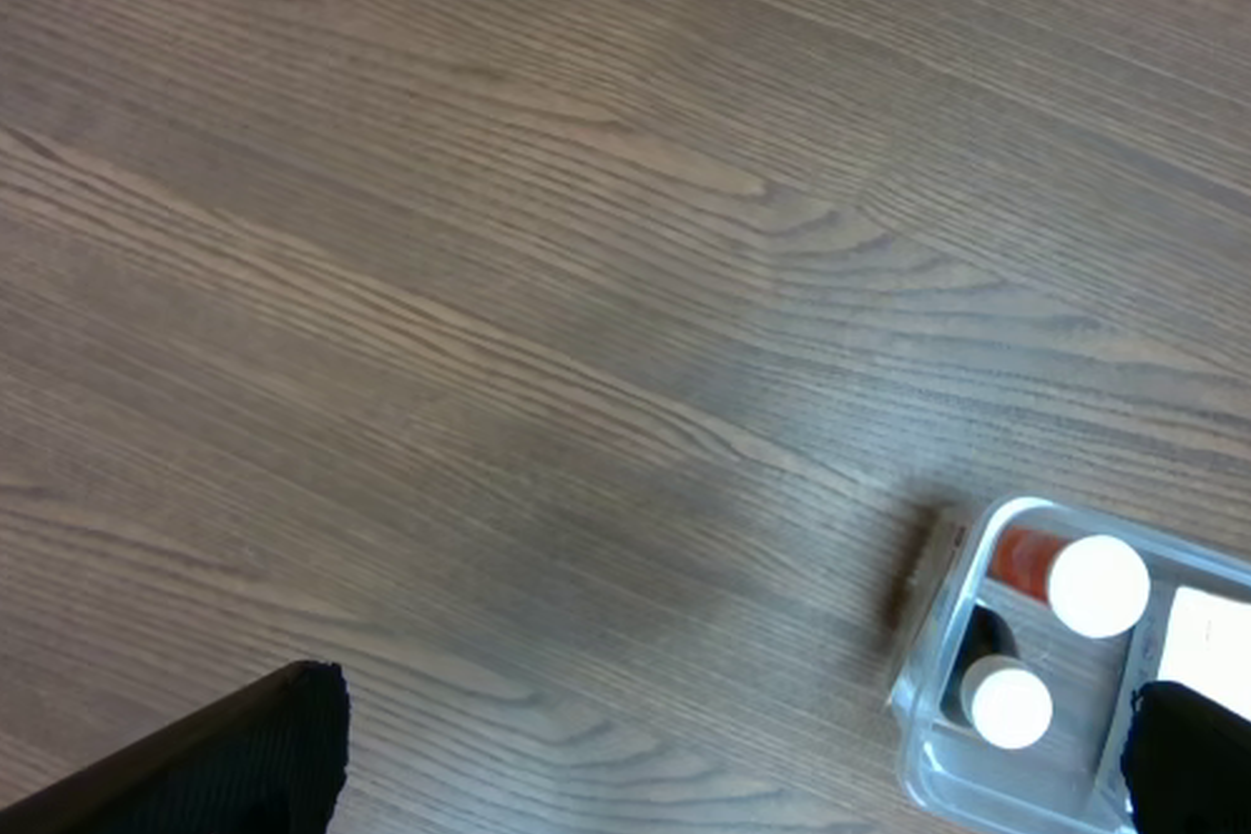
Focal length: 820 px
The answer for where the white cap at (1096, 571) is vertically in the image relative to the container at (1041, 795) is up.
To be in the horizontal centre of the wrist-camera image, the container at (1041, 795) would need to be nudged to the left.
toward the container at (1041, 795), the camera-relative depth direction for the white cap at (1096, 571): farther
